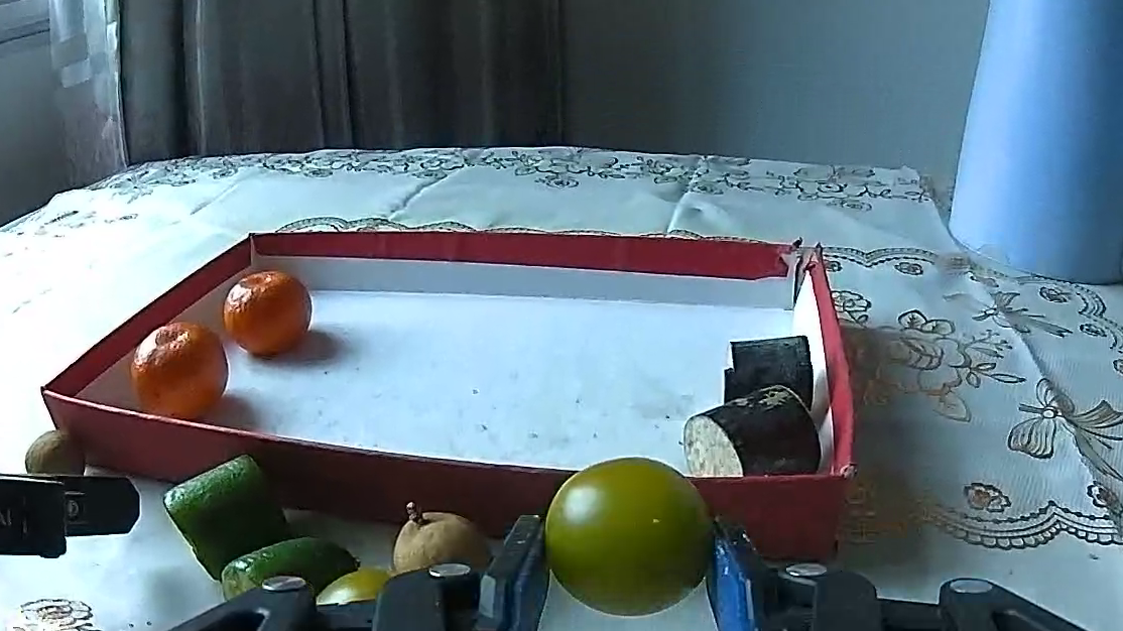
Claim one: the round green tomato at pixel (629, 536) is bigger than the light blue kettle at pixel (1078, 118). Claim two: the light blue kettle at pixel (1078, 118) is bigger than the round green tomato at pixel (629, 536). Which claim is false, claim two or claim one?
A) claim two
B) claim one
B
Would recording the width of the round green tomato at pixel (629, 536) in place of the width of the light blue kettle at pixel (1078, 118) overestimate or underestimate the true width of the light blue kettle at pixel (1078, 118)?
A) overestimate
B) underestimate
B
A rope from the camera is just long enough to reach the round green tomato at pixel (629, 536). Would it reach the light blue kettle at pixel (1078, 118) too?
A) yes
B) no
B
